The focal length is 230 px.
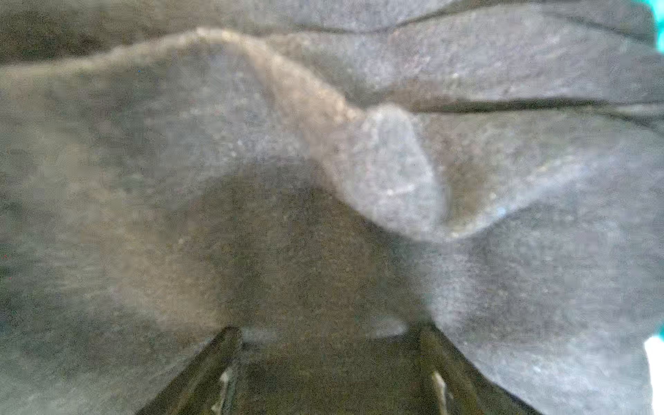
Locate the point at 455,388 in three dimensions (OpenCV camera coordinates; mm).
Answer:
(37, 51, 69)

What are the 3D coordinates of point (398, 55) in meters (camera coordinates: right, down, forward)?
(0.022, -0.046, 0.076)

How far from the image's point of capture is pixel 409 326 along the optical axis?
0.094m

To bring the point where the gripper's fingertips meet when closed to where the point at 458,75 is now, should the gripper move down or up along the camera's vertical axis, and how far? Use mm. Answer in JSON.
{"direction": "up", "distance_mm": 90}

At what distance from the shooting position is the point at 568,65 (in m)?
0.071

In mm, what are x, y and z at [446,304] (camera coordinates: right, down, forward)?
(46, 37, 93)

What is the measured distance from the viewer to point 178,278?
92 mm

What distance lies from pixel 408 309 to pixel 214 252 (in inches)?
3.18

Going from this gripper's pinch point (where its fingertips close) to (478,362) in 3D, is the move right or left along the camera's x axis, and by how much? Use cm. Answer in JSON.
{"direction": "right", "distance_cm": 6.0}

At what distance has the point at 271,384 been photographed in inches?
3.74

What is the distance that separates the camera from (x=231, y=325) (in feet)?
0.308

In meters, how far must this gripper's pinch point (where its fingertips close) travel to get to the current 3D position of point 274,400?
0.033

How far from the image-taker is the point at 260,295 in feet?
0.307

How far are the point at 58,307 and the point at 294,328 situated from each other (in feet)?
0.292

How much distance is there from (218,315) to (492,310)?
0.360 ft

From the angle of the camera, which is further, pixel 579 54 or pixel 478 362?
pixel 478 362

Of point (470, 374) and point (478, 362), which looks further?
point (478, 362)

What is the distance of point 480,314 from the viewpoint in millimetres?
93

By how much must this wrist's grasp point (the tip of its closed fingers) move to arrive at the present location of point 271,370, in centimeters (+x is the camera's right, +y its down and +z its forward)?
(-2.3, 1.2, 0.1)

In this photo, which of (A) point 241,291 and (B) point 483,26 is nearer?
(B) point 483,26

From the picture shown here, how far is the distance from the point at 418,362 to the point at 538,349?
0.047m

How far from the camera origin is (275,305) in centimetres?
9.4

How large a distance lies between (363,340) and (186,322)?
0.071 meters

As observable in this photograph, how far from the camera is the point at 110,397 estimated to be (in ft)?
0.297

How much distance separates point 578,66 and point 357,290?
0.100 m
